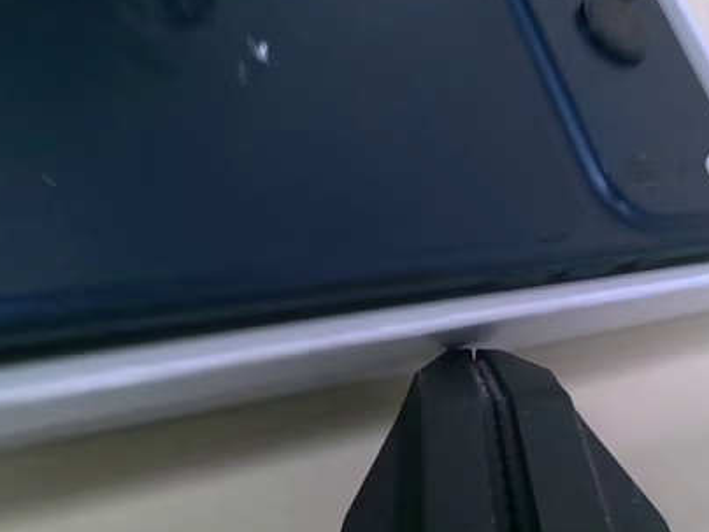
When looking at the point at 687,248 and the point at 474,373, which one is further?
the point at 687,248

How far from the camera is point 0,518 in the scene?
87 millimetres

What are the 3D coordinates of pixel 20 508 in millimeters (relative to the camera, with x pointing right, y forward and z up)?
(-42, 88, -31)

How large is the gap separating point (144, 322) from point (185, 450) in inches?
0.96

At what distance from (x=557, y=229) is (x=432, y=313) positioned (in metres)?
0.027

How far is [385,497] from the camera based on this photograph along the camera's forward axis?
0.066 metres

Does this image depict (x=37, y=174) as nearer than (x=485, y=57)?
Yes

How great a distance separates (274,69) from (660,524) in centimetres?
7.5

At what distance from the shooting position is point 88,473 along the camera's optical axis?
91mm

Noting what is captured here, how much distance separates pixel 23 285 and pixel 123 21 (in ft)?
0.126

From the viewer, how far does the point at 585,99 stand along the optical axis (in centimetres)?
12.2

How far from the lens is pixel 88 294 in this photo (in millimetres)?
77

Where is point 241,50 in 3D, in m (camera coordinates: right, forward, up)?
(-0.015, 0.099, 0.029)

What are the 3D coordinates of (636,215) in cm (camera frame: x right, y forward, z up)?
(4.7, 11.2, 0.8)

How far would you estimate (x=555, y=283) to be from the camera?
0.104m

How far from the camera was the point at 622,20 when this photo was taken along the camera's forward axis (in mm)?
137

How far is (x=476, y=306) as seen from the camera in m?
0.095

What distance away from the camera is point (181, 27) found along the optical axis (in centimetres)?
9.7

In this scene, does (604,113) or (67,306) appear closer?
(67,306)
